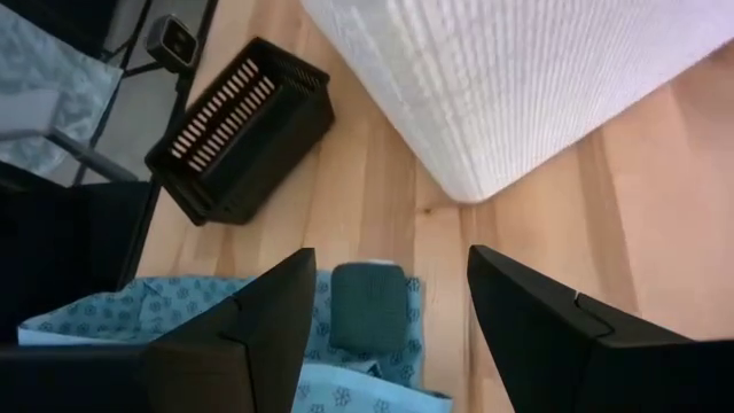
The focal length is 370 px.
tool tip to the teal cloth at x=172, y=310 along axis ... 16.3 cm
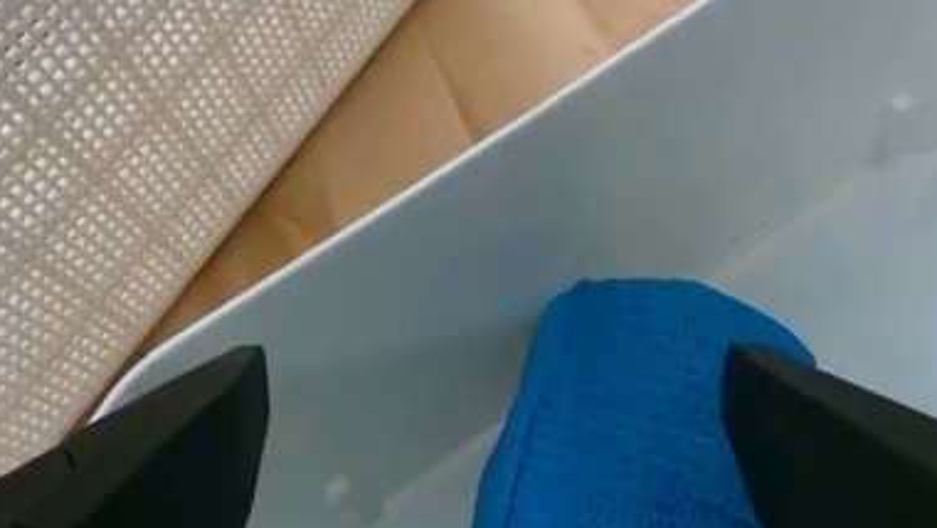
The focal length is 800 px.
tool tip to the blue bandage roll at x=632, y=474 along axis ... 0.7 cm
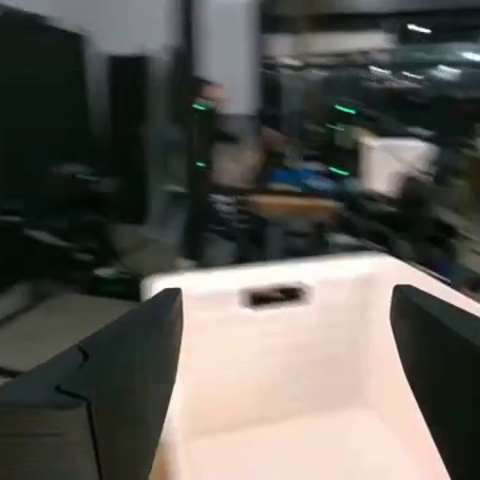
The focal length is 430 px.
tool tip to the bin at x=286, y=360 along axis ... 32.7 cm
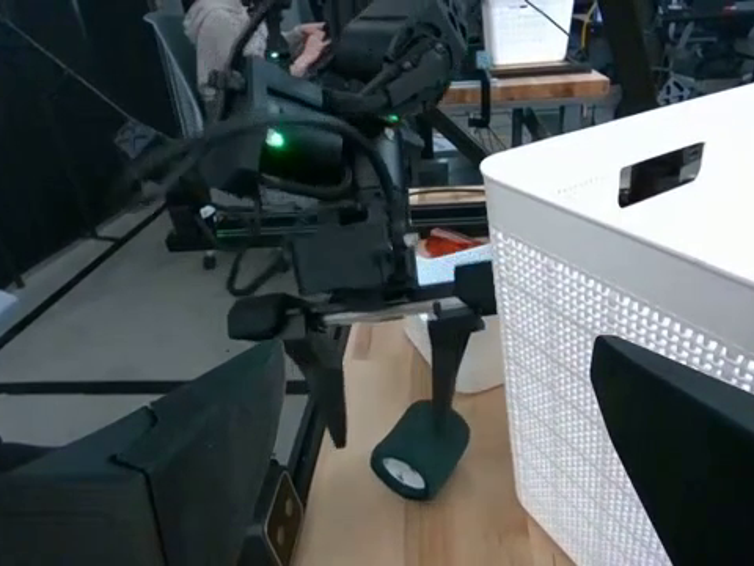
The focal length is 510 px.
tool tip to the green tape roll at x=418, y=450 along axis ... 16.3 cm
